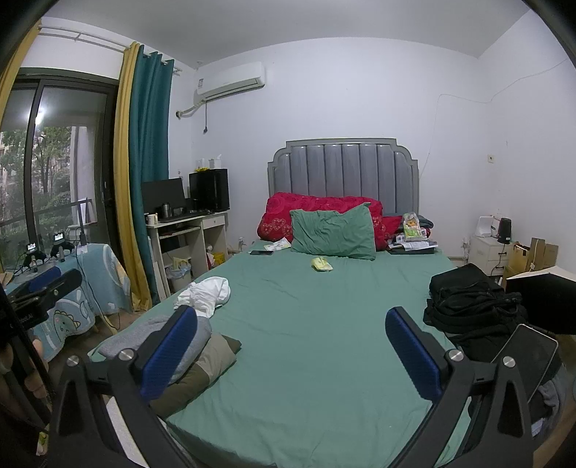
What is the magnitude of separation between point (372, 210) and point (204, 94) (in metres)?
2.32

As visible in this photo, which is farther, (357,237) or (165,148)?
(165,148)

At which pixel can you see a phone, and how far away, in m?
(260, 252), 1.542 m

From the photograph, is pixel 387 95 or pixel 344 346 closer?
pixel 344 346

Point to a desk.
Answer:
(188, 233)

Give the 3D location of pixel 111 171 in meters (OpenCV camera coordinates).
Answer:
(-1.709, -0.623, 1.594)

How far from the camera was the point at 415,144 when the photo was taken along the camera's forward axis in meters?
1.74

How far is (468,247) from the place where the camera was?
1.76 metres

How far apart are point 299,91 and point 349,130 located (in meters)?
0.66

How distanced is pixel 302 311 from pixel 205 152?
2.24 metres

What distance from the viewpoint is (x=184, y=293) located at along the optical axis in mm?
786

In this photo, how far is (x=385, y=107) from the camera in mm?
1742

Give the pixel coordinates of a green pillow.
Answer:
[331, 232]

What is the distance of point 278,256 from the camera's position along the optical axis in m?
1.45

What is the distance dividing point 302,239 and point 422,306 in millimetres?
964

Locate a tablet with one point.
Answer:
(528, 352)

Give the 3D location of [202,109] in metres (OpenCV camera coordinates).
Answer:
(-1.042, -1.538, 2.272)

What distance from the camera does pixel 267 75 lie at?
6.516ft

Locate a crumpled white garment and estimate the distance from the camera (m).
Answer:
(204, 294), 0.781 m

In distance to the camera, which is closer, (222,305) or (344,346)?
(344,346)

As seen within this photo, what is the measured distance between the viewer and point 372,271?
112.9 cm

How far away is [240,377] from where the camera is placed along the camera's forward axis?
18.78 inches
